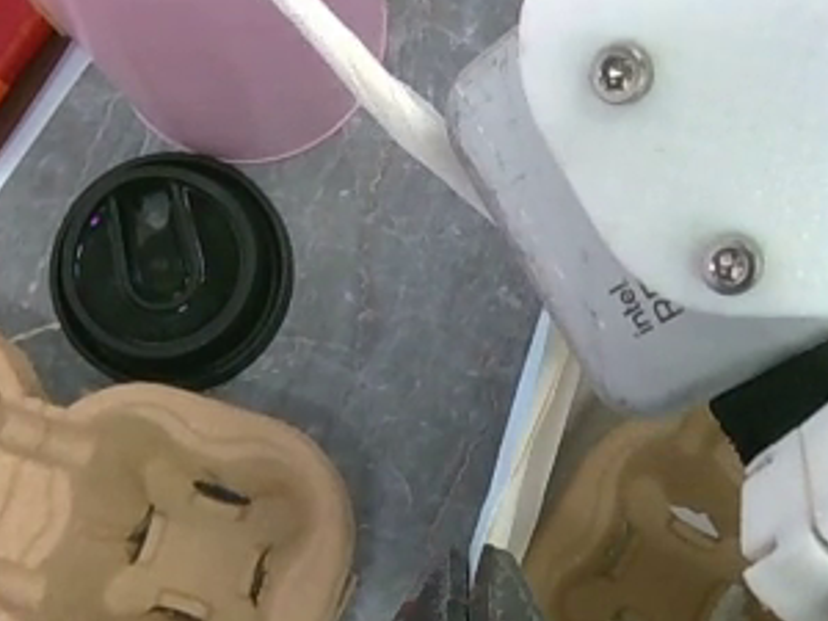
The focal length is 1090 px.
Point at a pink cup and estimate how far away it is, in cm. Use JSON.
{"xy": [219, 73], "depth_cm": 33.4}
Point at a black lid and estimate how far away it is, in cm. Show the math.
Location: (169, 266)
Endpoints: (51, 271), (291, 271)
Size in pixels = 291 - 51 = 240 px
Actual size: about 8.8 cm
Distance from the camera = focal length * actual size / size in pixels = 1090 * 8.8 / 240 = 40.0 cm
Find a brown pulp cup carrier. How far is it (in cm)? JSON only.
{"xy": [150, 542], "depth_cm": 37.7}
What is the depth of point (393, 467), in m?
0.397
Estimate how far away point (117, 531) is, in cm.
37.0
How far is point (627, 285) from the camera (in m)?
0.107
